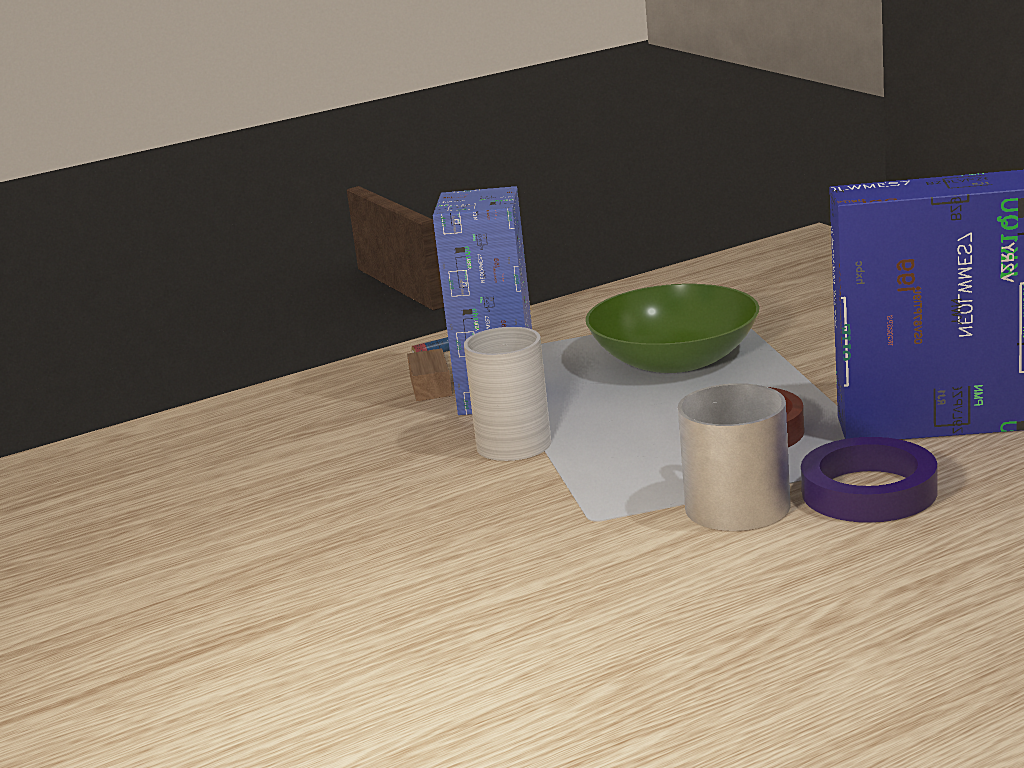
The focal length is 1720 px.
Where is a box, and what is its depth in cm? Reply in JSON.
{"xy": [479, 270], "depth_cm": 153.6}
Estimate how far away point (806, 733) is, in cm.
106.7
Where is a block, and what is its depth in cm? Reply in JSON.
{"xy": [429, 374], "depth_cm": 163.0}
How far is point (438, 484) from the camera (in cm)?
146.0
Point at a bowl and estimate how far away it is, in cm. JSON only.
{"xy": [673, 324], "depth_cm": 171.6}
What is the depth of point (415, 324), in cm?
398.5
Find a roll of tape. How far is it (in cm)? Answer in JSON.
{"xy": [875, 497], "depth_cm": 130.4}
